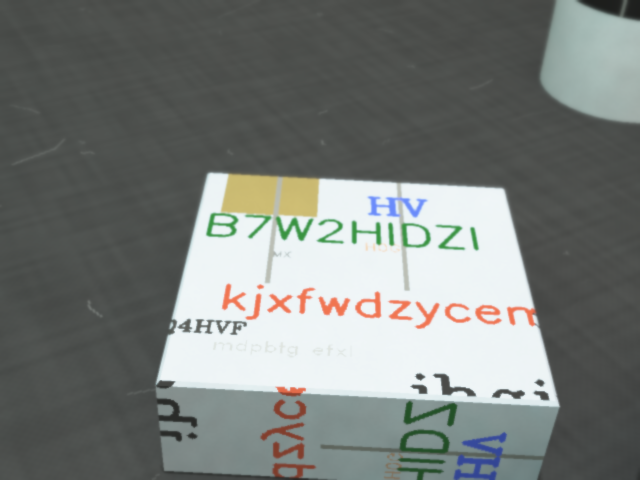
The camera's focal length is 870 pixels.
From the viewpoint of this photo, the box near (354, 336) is 7 inches away.
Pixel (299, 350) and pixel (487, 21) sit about 10 inches from each other.
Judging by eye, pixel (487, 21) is 16 inches from the camera.
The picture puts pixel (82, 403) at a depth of 8 inches.
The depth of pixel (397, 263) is 8 inches.
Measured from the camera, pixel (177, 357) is 7 inches away.
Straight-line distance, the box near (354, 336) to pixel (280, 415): 1 inch.
